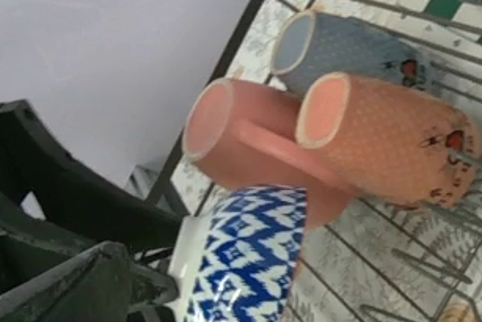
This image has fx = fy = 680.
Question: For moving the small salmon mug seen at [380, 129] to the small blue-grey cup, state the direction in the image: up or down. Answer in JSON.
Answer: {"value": "up"}

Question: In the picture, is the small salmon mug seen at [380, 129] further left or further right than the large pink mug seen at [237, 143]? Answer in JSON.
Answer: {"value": "right"}

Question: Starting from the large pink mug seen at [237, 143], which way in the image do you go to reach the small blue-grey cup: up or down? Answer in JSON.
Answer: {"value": "up"}

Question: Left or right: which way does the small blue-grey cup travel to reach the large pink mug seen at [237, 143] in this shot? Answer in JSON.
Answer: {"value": "left"}

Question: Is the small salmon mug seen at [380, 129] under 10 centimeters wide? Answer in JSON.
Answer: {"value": true}

